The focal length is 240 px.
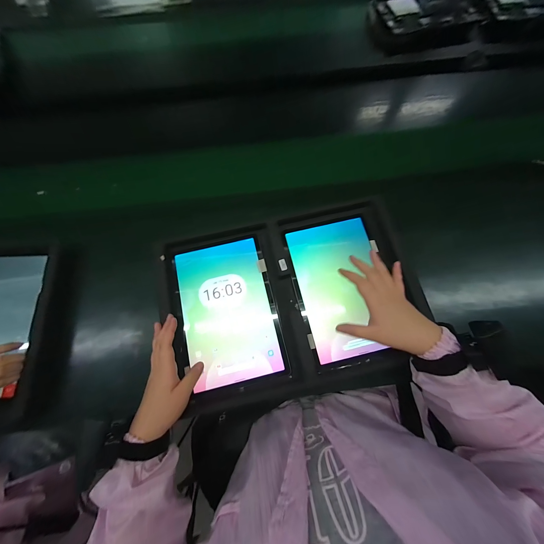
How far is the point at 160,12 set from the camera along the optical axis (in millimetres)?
847

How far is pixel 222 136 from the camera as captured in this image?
1.205 meters

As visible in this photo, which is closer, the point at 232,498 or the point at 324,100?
the point at 232,498

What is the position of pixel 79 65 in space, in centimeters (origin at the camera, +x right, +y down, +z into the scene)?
(-65.6, -70.4, 81.3)

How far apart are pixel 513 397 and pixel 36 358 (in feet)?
2.256

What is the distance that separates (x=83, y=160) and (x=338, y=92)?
109.4 cm

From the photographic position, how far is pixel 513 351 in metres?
1.185

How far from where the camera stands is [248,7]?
0.888 meters

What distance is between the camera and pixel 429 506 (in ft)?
0.663

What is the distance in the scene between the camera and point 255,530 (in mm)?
222

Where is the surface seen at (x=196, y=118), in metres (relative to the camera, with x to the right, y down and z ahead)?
(-0.359, -0.732, 1.131)

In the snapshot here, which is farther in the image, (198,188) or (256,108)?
(256,108)

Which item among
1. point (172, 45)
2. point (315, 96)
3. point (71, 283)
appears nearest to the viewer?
point (71, 283)

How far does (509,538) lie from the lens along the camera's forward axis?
0.170 meters

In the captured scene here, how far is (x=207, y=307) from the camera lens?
0.412m

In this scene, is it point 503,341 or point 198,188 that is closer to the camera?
point 198,188

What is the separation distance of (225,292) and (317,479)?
0.281 metres

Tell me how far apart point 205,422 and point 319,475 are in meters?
0.241

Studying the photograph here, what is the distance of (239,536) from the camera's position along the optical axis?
0.222 metres

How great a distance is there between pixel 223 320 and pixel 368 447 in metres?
0.264

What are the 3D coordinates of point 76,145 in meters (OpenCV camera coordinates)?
(-0.713, -0.463, 0.869)

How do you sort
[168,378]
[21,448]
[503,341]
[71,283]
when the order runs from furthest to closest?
[503,341] → [21,448] → [71,283] → [168,378]

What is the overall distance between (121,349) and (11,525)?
0.270 metres
